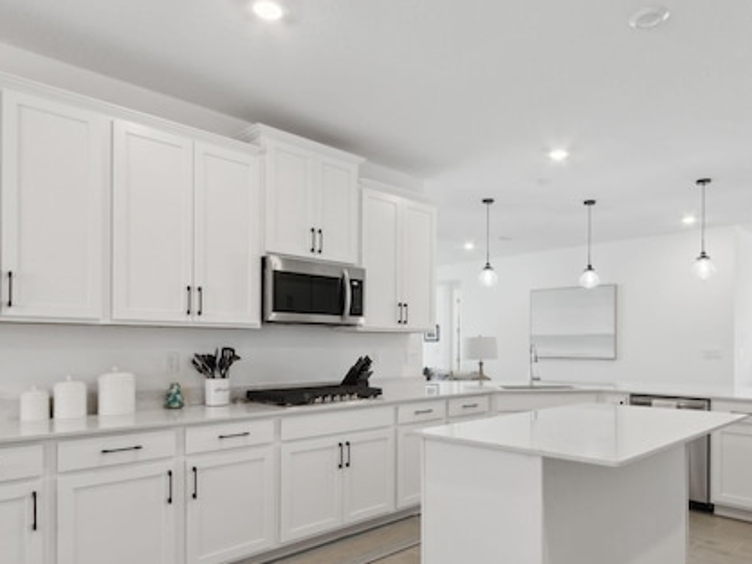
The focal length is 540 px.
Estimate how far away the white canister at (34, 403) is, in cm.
250.4
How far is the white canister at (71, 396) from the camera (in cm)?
261.9
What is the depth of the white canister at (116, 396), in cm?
274.8
